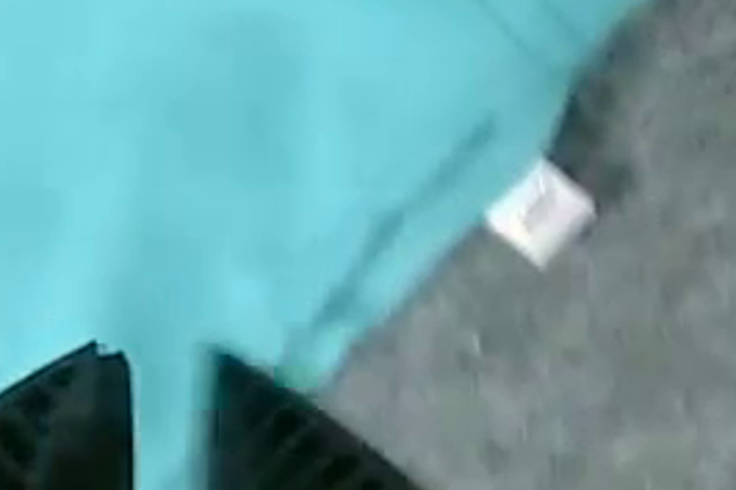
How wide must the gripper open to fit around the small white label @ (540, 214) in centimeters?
1.4 centimetres.
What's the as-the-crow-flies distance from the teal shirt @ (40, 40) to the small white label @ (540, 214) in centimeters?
8.6 centimetres.
